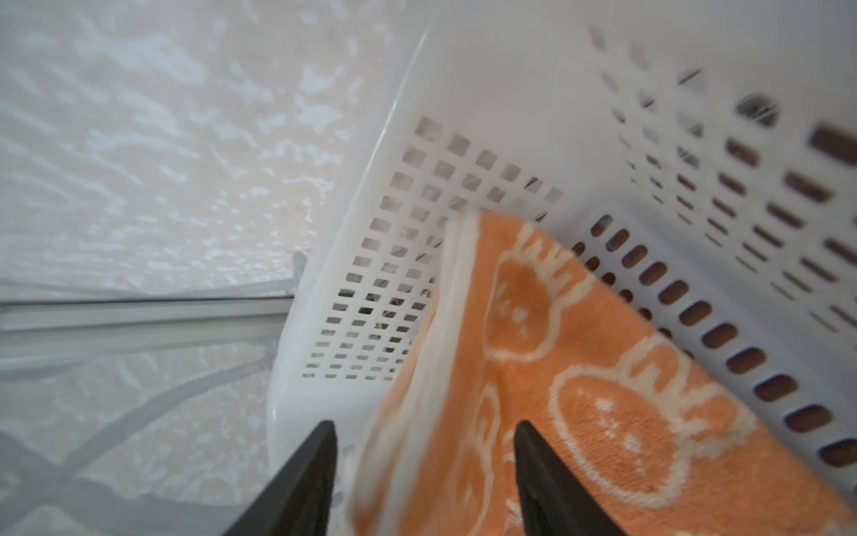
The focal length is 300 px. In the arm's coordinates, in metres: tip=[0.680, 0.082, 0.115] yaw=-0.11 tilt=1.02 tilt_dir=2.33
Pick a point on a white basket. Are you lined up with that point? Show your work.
White basket: pixel (353, 222)
Where the gripper would land, going straight down: (525, 404)
Gap right in the picture ≈ -0.034 m
Gap up in the picture ≈ 0.071 m
Picture right, in the arm's axes = (cos(yaw), sin(yaw)) = (cos(-0.11), sin(-0.11)) = (0.994, -0.110)
Picture up, in the arm's axes = (-sin(yaw), cos(yaw)) = (0.110, 0.994)
Move = gap right * picture right + gap up * picture up = -0.034 * (0.994, -0.110) + 0.071 * (0.110, 0.994) = (-0.026, 0.074) m
Goal = tip + move = (0.680, 0.082) + (-0.026, 0.074) = (0.654, 0.156) m
Distance to move = sqrt((-0.026)^2 + 0.074^2) = 0.078 m
Lined up (within 0.02 m)? 0.078 >= 0.02, so no
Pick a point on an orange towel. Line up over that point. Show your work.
Orange towel: pixel (579, 371)
Where the gripper would land, going straight down: (525, 404)
Gap right in the picture ≈ 0.021 m
Gap up in the picture ≈ 0.015 m
Picture right, in the arm's axes = (cos(yaw), sin(yaw)) = (cos(-0.11), sin(-0.11)) = (0.994, -0.110)
Picture up, in the arm's axes = (-sin(yaw), cos(yaw)) = (0.110, 0.994)
Move = gap right * picture right + gap up * picture up = 0.021 * (0.994, -0.110) + 0.015 * (0.110, 0.994) = (0.023, 0.013) m
Goal = tip + move = (0.680, 0.082) + (0.023, 0.013) = (0.703, 0.095) m
Distance to move = sqrt(0.023^2 + 0.013^2) = 0.026 m
Already lined up (within 0.02 m)? 0.026 >= 0.02, so no
